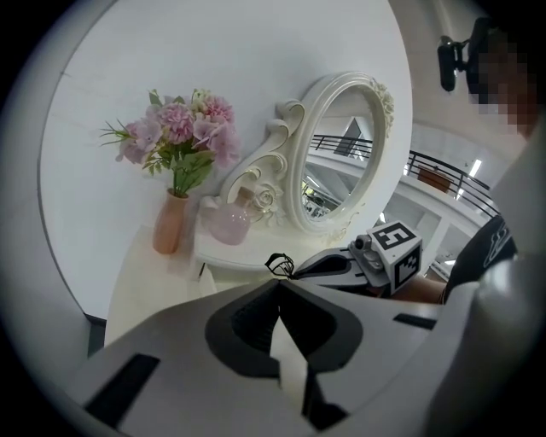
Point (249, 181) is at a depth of 28.1cm.
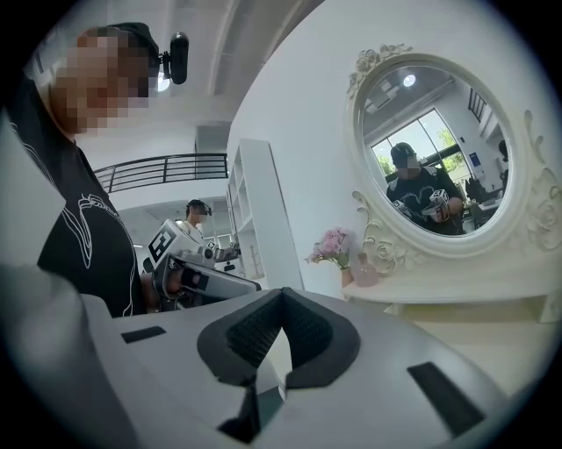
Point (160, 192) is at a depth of 246.4cm.
